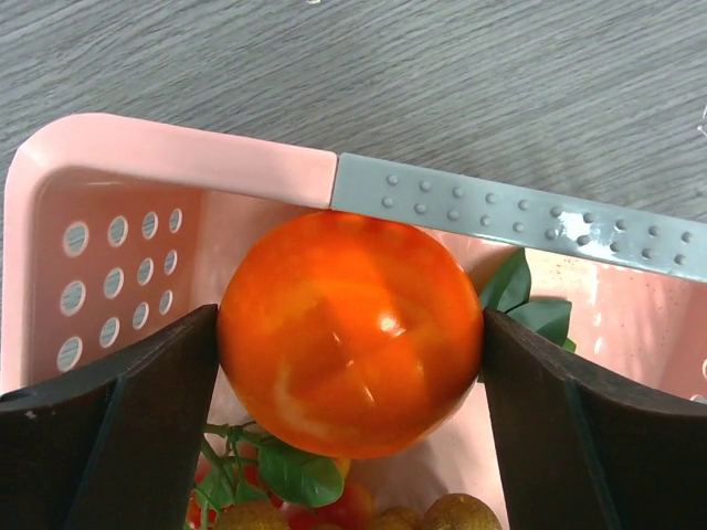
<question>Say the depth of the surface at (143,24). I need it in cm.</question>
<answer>about 15.3 centimeters</answer>
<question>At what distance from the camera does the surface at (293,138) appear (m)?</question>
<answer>about 0.159 meters</answer>
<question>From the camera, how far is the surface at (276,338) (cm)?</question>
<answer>about 10.9 centimeters</answer>
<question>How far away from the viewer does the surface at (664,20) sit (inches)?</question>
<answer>about 5.7 inches</answer>
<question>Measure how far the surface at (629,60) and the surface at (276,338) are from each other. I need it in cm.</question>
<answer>about 15.0 centimeters</answer>
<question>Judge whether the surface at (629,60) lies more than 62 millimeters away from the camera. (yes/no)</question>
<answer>yes</answer>
